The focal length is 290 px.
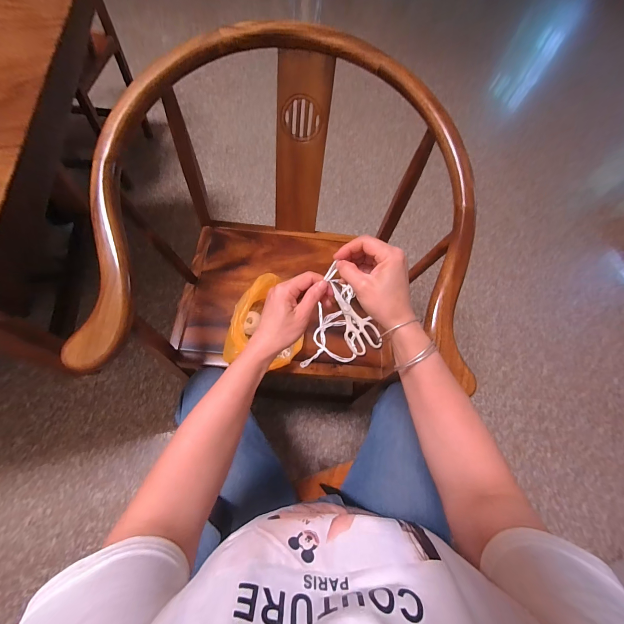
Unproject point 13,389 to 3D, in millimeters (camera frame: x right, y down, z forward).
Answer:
(-1080, 280, 1042)

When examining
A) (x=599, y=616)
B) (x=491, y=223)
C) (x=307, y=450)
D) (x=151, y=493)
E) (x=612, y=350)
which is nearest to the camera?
(x=599, y=616)

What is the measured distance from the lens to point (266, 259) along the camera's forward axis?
780mm

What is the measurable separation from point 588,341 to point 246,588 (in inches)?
62.83

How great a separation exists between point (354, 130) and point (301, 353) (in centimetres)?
173.2

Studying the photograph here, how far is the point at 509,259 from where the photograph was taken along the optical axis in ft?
4.648

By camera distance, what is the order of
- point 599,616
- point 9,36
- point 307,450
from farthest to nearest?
point 307,450 > point 9,36 > point 599,616

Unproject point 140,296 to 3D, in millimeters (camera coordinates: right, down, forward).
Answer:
(-682, -61, 1148)

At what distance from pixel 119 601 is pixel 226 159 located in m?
1.794

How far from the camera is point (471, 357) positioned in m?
1.165

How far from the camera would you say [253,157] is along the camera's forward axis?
1.639 m

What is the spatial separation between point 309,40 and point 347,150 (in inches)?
51.47

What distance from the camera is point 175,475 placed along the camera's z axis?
28.0 centimetres

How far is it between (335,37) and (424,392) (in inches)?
24.26

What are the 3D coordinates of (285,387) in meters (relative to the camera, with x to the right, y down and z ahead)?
(-0.095, 0.273, 1.041)

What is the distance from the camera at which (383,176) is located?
64.52 inches

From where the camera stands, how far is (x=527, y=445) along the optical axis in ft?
3.380

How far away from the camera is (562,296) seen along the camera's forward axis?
1.313 metres

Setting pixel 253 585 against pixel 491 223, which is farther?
pixel 491 223

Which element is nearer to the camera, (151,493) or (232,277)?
(151,493)

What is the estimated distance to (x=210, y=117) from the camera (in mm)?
1765

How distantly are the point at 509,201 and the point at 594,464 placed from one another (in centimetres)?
134.2
